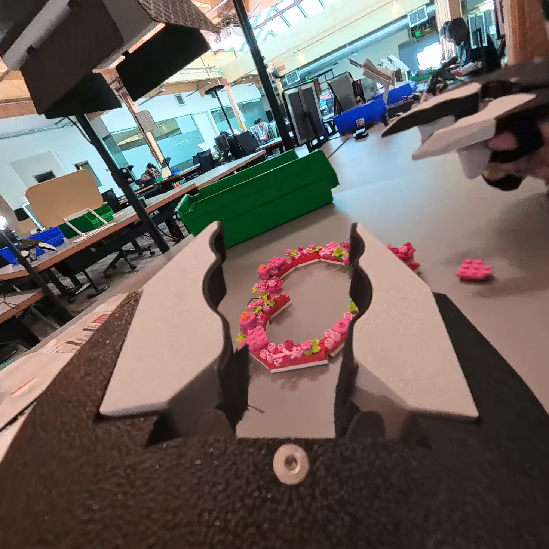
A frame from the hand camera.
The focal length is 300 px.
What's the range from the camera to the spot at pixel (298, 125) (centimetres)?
It's 172.6cm away.

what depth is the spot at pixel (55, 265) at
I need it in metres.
Its depth is about 1.627m.

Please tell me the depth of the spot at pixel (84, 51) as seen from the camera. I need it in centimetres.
Estimated at 41.1cm.

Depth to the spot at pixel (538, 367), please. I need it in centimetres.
Estimated at 16.8cm.

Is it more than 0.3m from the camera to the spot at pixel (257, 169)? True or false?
true

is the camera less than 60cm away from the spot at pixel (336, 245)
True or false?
true

